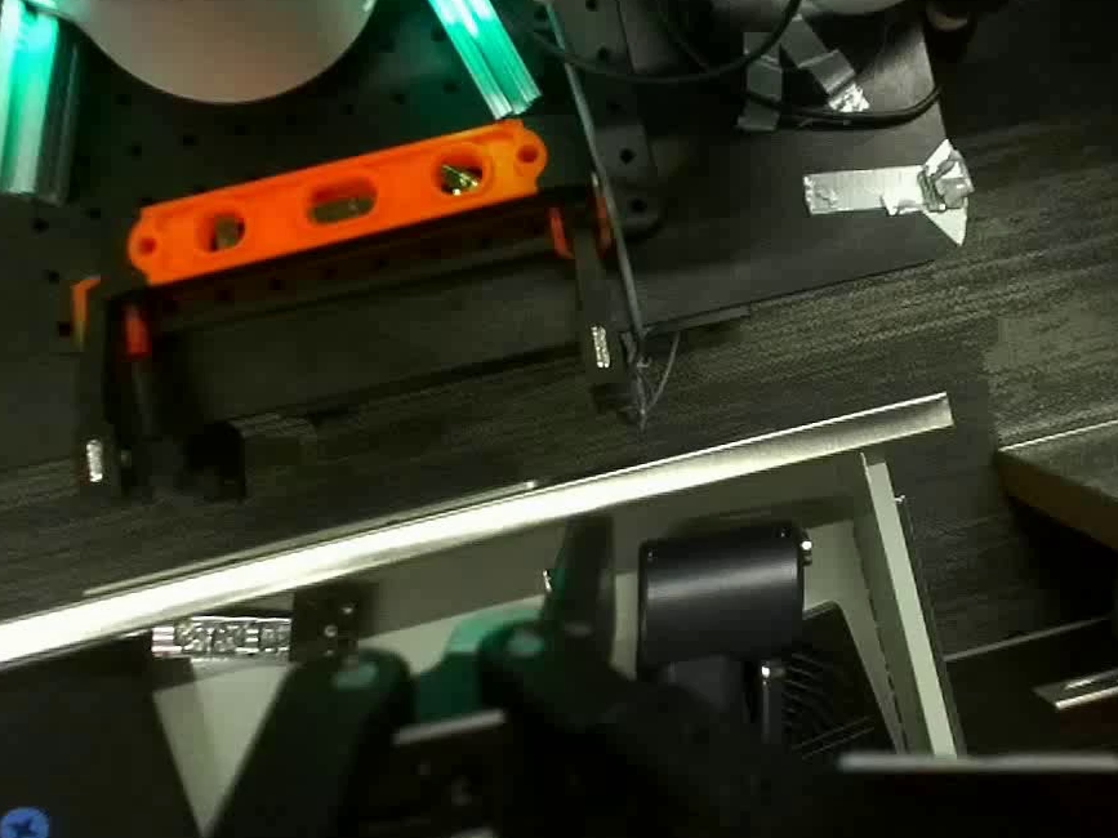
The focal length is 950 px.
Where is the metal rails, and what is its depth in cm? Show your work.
Pixel: (23, 106)
Opposite edges: (21, 196), (44, 13)
Size in the image = sqrt((44 - 21)**2 + (196 - 13)**2) = 184 px
Real size ~ 8.4 cm
Depth = focal length * real size / size in the image = 950 * 8.4 / 184 = 43.4 cm
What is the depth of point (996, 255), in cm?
128.3
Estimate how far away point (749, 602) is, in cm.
42.6
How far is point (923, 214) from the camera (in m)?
0.479
